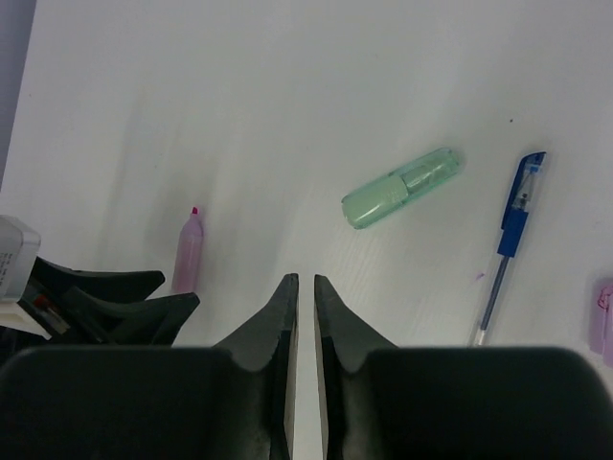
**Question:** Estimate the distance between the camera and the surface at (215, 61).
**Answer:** 34.5 cm

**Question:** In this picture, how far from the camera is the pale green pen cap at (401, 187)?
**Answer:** 25.7 cm

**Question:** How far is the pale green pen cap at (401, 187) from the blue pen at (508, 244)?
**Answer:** 7.6 cm

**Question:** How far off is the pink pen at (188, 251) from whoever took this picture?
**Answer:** 35.5 cm

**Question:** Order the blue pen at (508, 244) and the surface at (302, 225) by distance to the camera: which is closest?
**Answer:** the blue pen at (508, 244)

